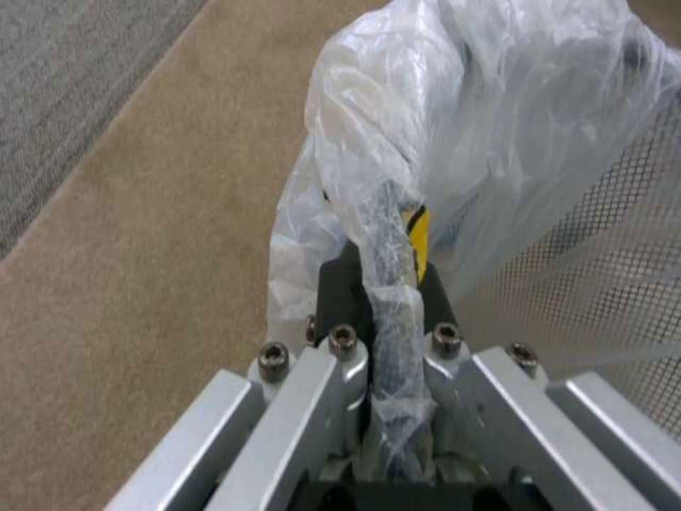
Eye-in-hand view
**Say how far pixel column 435, row 111 is from pixel column 590, row 214. (Unit: centimeters) Reply in plain English.**
Just about 13.3 cm.

**Find how much deeper pixel column 435, row 111 is than pixel column 589, row 427 in this image. (Unit: centimeters) Reply in plain English.**
That's about 3.8 cm.

**If I drew a straight line from pixel column 309, row 32 to pixel column 123, row 37, how long would it be? (Unit: centimeters) Reply in plain English.**
It's about 28.9 cm.

**Checking: how far is pixel column 401, row 93 from my camera right now? (Unit: centimeters) Reply in plain English.**
Maybe 10.3 cm.

**From this vantage point, how far off is pixel column 123, row 37? (Unit: centimeters) Reply in plain English.**
51.8 cm or so.

**Less than 17 cm between the lens and pixel column 235, row 270? Reply YES or NO.**
NO.

**Depth order question: does pixel column 590, row 214 come after pixel column 309, row 32 going away from the camera? Reply YES or NO.**
NO.

**If you stretched a string from pixel column 589, row 427 straight to pixel column 235, row 270, how long would it be? (Unit: centimeters) Reply in plain English.**
Straight line: 36.6 cm.

